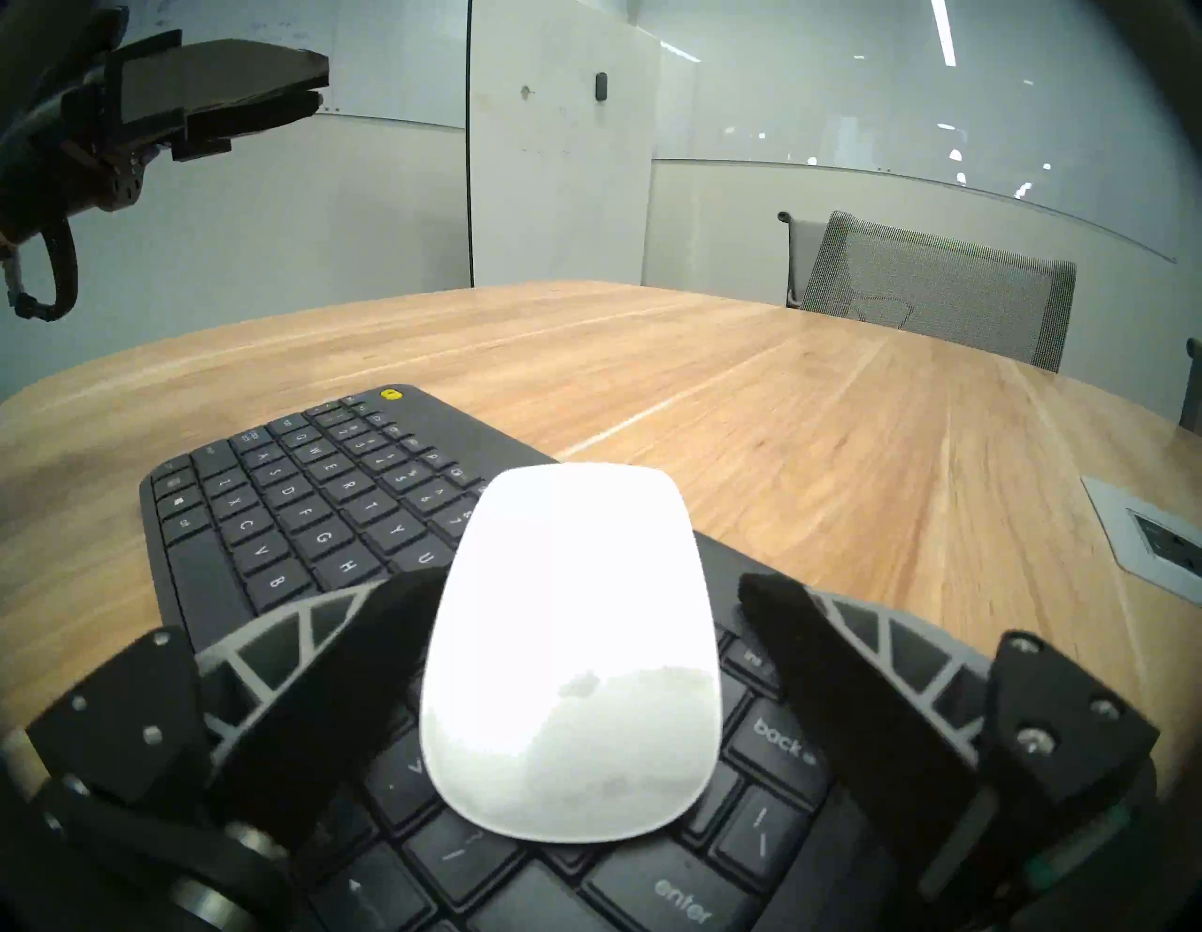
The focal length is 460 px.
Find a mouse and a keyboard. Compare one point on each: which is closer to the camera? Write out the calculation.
Mouse: pixel (572, 651), depth: about 8.4 cm
Keyboard: pixel (293, 513), depth: about 14.5 cm
Comparison: 8.4 < 14.5
Answer: mouse
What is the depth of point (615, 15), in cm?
227.1
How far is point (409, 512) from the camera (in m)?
0.149
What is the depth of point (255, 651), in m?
0.066
